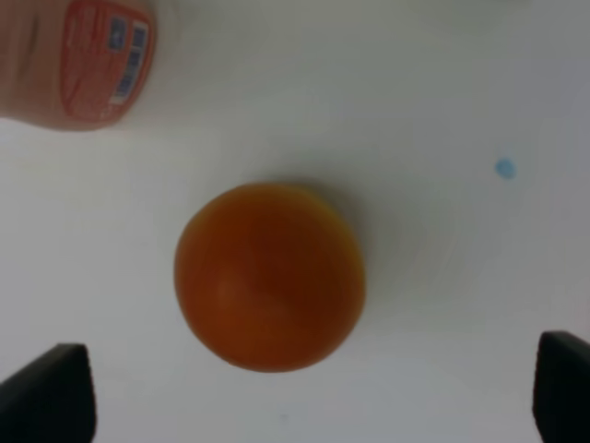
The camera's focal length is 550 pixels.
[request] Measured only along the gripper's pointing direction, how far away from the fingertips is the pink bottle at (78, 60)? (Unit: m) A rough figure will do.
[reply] About 0.07 m.
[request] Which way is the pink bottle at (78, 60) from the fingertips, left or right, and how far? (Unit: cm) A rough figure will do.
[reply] Left 7 cm.
